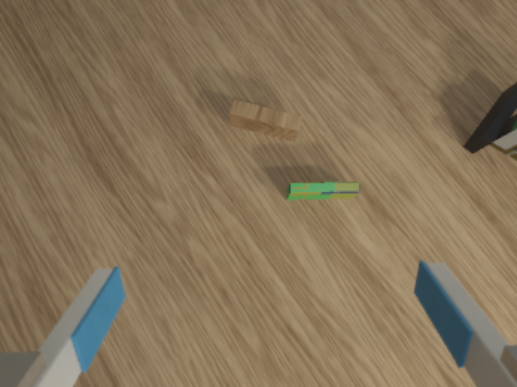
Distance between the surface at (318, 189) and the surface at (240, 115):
110 mm
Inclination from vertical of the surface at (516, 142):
0 deg
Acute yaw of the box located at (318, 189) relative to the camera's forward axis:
84 deg
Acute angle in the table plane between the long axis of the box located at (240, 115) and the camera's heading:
79 deg
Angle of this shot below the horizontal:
77 deg
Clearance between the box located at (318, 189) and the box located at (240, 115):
55 mm
